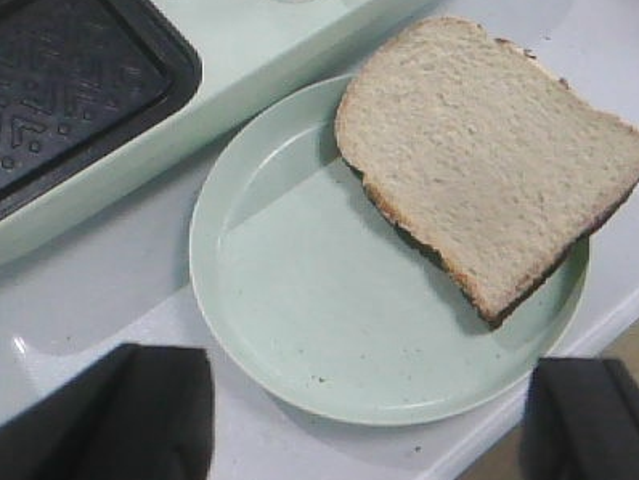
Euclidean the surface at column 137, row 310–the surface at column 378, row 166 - 133 mm.
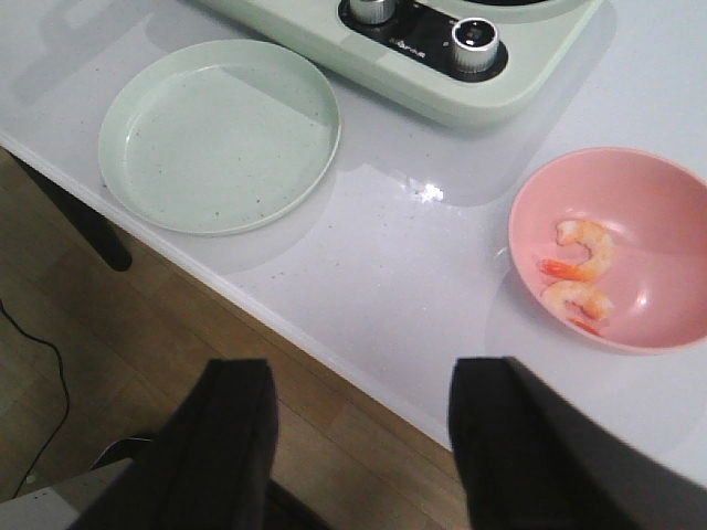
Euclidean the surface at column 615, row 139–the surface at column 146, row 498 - 431 mm.
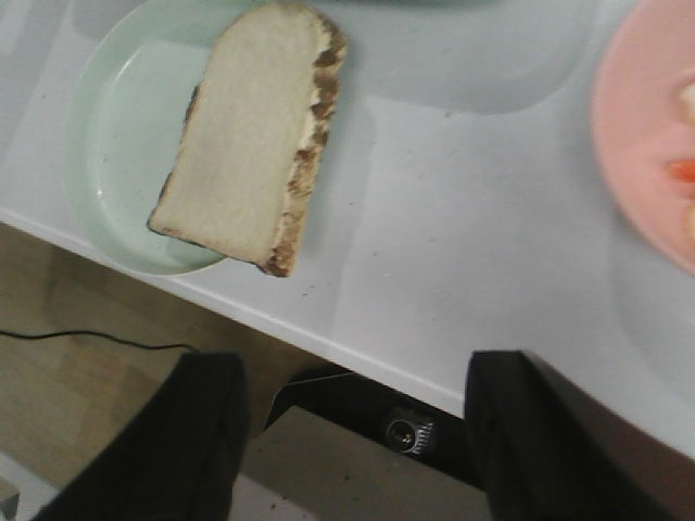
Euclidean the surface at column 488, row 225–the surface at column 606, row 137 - 66 mm.
